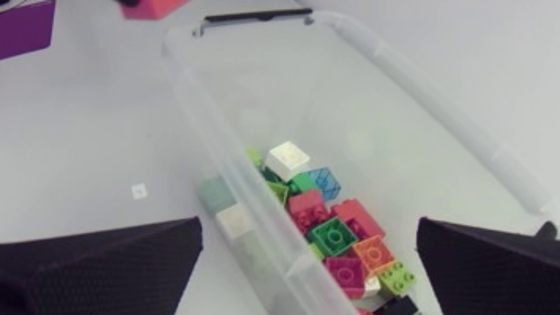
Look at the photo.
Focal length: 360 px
Next: point (363, 202) or point (134, 140), which is closer to the camera? Answer: point (363, 202)
Give the depth of point (22, 203) relative to the camera. No need to be exact. Answer: 318 mm
Given 48 mm, is point (458, 257) nearer the camera than that? Answer: no
Which is at less depth: point (248, 202) or point (450, 263)? Answer: point (450, 263)
what depth is point (18, 126) at
No need to be exact. Answer: 389 mm
Measure point (363, 202) to point (458, 257), straight line. No need to be exact. Answer: 285 mm
For the log: distance between point (18, 126) and point (450, 263)? No need to be exact. Answer: 508 mm
